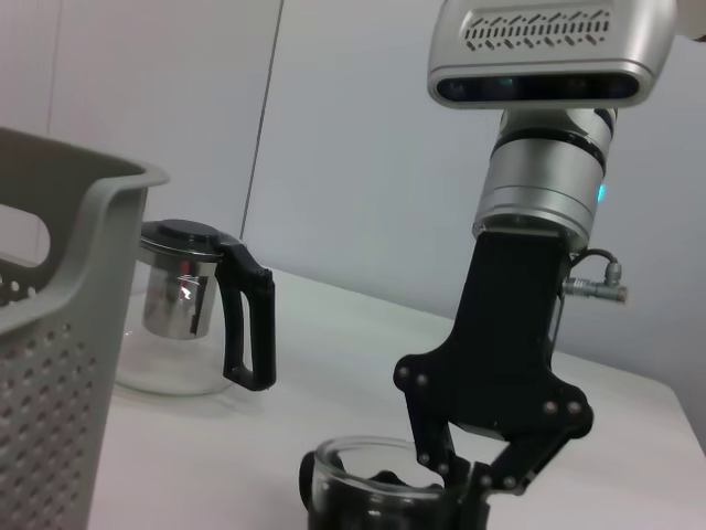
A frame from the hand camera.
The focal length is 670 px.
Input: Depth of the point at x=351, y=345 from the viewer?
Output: 71.4 cm
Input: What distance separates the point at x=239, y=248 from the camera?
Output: 50.5 cm
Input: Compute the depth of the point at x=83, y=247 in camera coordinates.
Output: 22.7 cm
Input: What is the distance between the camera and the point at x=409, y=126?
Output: 86.9 cm
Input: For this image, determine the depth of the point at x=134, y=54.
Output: 67.7 cm
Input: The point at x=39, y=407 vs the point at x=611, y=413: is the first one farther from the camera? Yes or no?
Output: no
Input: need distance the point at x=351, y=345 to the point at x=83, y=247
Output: 50.4 cm
